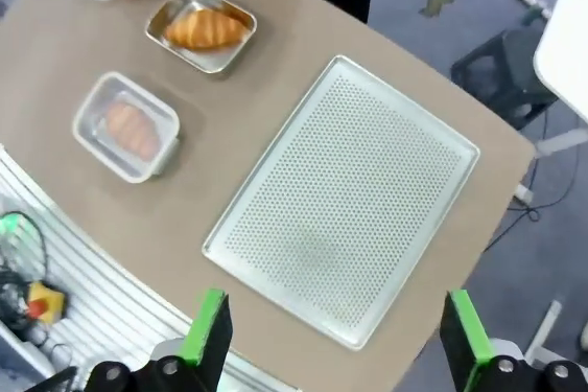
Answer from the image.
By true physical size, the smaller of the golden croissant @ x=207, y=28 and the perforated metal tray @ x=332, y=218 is the golden croissant.
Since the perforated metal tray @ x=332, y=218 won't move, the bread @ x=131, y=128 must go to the right in the image to meet it.
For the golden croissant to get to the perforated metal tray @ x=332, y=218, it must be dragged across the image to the right.
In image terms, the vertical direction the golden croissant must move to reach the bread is down.
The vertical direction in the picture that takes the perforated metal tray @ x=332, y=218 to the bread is up.
